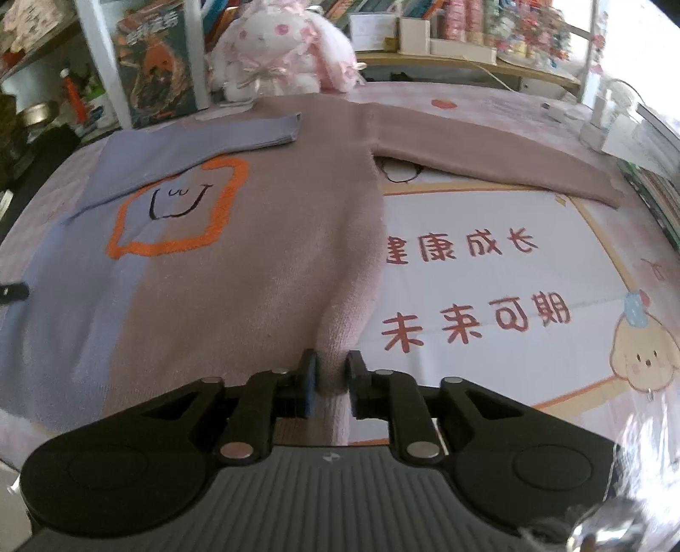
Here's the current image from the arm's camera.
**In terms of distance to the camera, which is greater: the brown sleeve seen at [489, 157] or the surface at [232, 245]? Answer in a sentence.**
The brown sleeve seen at [489, 157] is further away.

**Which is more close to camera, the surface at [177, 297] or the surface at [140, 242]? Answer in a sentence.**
The surface at [177, 297] is closer.

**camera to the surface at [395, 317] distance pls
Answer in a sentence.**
It's 0.189 m away.

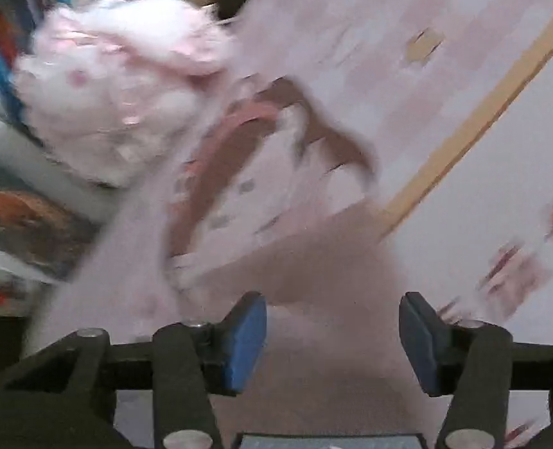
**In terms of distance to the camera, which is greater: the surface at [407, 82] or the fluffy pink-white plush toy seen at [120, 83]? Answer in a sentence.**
The fluffy pink-white plush toy seen at [120, 83] is further away.

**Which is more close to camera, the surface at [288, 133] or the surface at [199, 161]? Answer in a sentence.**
The surface at [288, 133] is closer.

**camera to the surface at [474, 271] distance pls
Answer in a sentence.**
It's 0.194 m away.

